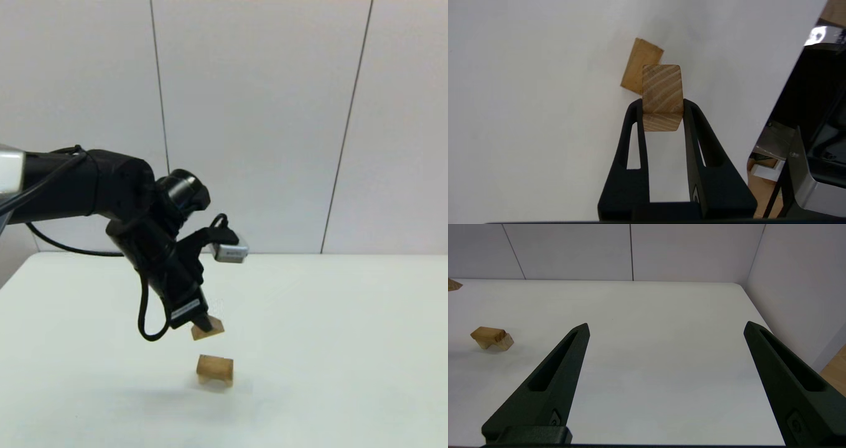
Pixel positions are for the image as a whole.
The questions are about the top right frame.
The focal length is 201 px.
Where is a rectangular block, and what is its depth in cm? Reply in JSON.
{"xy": [661, 94], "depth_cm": 12.2}
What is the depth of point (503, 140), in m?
0.30
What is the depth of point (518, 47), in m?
0.26
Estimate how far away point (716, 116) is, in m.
0.30
